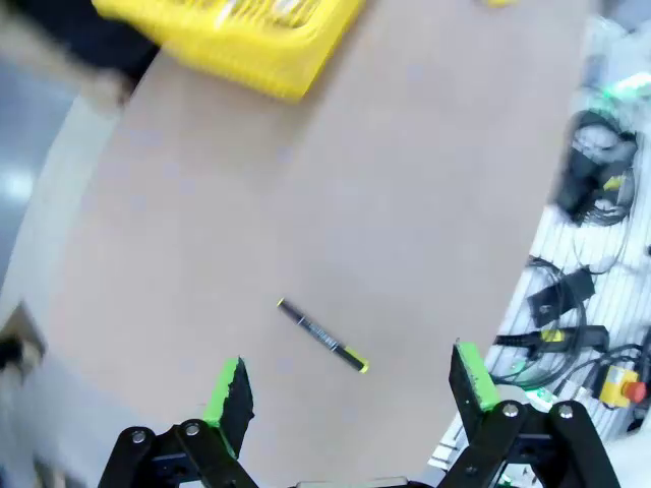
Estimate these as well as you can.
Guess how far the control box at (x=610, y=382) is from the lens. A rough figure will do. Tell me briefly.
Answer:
The depth of the control box at (x=610, y=382) is 51cm.
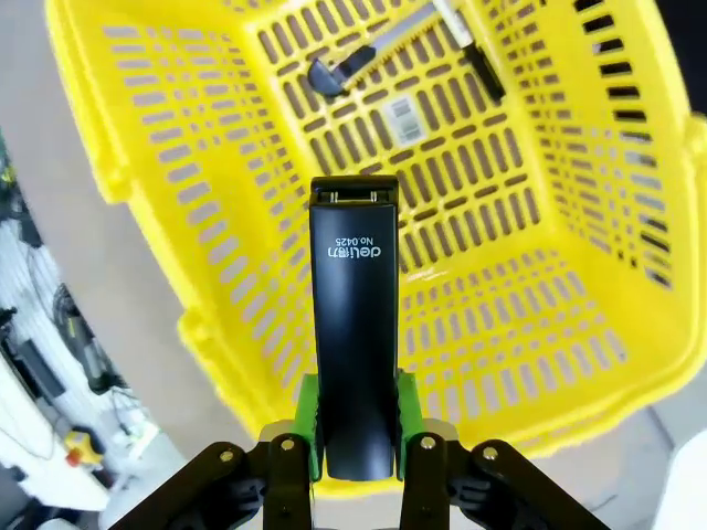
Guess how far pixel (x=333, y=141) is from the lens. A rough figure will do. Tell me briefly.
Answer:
The depth of pixel (x=333, y=141) is 32cm.
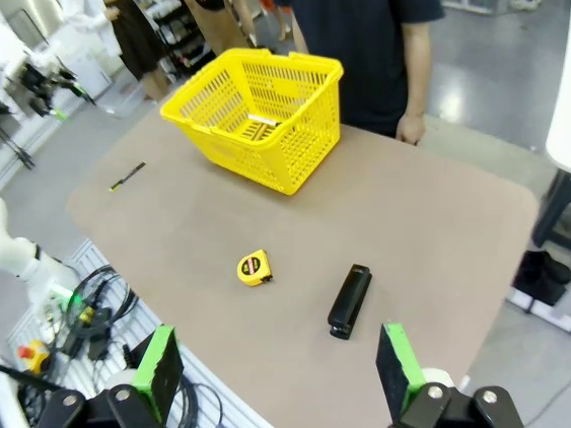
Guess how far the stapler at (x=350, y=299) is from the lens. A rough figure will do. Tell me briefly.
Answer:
The depth of the stapler at (x=350, y=299) is 55cm.
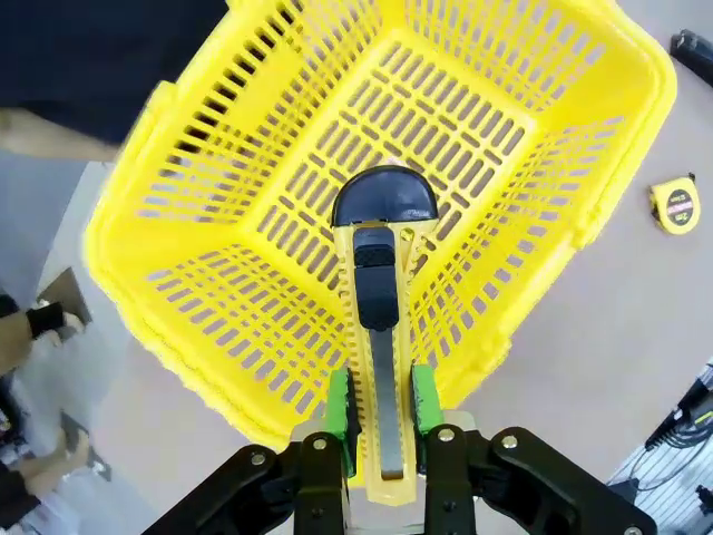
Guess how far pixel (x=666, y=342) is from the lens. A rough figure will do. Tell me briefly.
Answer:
The depth of pixel (x=666, y=342) is 36cm.
